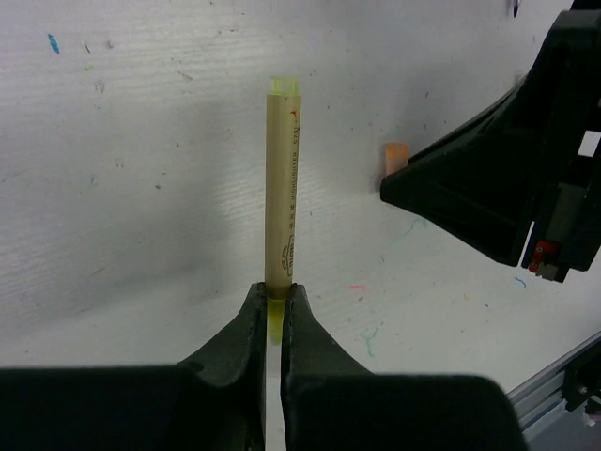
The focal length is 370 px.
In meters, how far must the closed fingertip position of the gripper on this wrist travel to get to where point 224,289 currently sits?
0.058

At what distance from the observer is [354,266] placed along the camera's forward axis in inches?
9.12

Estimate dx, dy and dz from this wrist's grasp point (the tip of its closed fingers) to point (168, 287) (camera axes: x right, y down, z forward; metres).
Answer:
(-0.060, 0.004, 0.031)

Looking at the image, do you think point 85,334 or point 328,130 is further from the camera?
point 328,130

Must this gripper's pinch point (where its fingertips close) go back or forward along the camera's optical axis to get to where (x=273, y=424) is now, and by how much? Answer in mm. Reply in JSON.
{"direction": "back", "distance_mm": 97}

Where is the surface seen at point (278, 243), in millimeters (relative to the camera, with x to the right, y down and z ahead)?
(-10, 6, 133)

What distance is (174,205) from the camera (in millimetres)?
170

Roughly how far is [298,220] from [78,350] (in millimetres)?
123

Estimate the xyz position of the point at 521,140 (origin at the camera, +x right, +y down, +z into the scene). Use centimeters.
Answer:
(8.0, -3.3, 13.5)

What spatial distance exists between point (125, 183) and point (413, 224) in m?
0.174

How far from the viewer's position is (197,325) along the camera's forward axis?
193mm

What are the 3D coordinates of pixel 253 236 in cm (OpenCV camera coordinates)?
(-2.8, 0.4, 19.3)

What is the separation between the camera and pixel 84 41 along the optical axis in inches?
5.40

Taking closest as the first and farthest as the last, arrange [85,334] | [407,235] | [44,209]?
1. [44,209]
2. [85,334]
3. [407,235]

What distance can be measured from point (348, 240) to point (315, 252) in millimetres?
23

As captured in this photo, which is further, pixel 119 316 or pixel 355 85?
pixel 355 85

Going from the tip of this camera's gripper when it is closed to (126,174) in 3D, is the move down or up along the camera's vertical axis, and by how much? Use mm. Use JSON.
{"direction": "up", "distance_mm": 48}

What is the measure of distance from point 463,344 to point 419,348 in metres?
0.054

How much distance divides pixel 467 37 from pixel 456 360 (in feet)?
0.826

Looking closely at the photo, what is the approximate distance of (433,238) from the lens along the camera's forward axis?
25.8 centimetres

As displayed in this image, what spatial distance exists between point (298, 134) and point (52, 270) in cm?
12.0

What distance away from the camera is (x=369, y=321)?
0.252 meters

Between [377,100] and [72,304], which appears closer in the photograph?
[72,304]

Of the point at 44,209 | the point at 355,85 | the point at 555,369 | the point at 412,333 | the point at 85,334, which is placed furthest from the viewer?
the point at 555,369

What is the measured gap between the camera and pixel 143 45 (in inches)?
5.76

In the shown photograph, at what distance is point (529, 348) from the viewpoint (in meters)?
0.373

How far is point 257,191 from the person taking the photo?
7.36 inches
